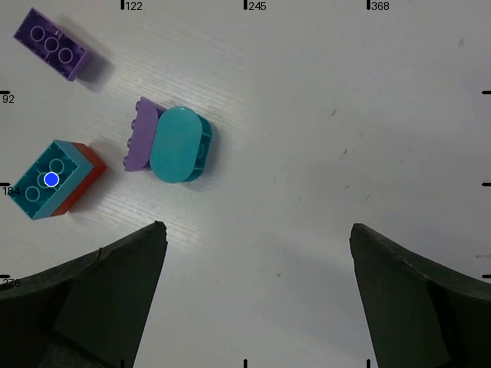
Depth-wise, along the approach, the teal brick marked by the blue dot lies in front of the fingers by 9 centimetres.
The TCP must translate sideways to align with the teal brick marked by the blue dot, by 17 centimetres left.
